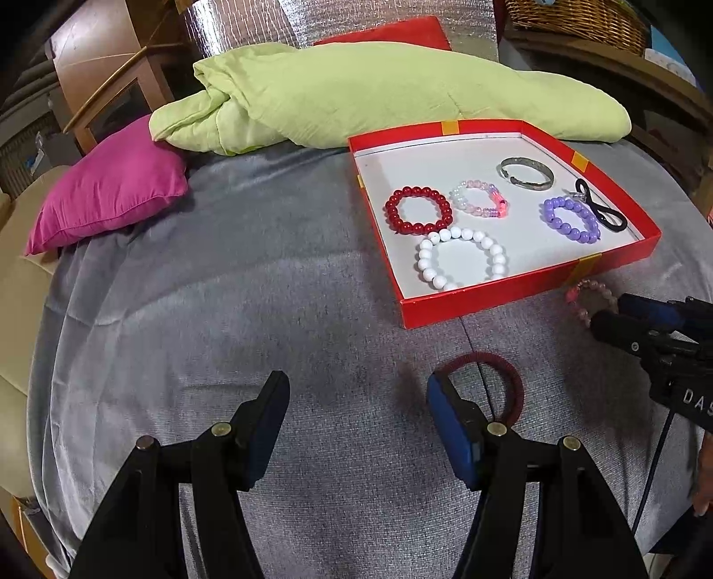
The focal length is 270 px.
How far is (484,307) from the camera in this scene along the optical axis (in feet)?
0.523

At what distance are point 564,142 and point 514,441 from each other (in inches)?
18.97

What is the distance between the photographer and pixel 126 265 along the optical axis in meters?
0.342

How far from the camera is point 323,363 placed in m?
0.165

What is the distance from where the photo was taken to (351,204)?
0.859 feet

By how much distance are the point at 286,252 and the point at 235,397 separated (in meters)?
0.133

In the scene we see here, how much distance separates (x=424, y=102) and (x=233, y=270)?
0.320 meters

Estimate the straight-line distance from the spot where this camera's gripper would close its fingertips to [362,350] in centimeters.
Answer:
3.6

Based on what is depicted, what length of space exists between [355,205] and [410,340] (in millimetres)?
158

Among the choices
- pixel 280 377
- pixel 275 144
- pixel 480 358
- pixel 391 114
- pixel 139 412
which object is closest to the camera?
pixel 280 377

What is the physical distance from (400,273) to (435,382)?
9.7cm

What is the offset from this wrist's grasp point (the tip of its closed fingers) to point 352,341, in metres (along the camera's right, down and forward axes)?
(-0.002, -0.012, 0.040)

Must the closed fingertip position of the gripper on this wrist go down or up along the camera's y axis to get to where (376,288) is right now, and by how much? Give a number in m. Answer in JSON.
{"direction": "up", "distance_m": 0.047}

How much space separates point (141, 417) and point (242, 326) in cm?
13.0

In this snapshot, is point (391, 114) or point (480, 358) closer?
point (480, 358)

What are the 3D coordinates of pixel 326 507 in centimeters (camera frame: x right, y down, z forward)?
(-1.6, 10.5, 11.4)

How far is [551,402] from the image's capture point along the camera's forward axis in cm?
11.8

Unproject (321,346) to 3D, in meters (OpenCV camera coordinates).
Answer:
(-0.023, 0.026, 0.173)

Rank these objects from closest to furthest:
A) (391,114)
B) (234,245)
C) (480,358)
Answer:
(480,358)
(234,245)
(391,114)

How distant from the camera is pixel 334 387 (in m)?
0.154

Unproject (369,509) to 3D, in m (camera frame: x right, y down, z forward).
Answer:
(0.007, 0.103, 0.111)

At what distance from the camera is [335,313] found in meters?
0.187

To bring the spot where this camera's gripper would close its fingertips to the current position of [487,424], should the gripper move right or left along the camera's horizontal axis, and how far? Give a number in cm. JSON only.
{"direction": "right", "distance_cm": 4.4}

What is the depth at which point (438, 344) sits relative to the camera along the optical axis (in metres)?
0.156

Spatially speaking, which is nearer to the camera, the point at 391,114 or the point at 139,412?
the point at 139,412

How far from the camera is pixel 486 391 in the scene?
5.24 inches

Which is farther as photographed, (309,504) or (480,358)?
(480,358)
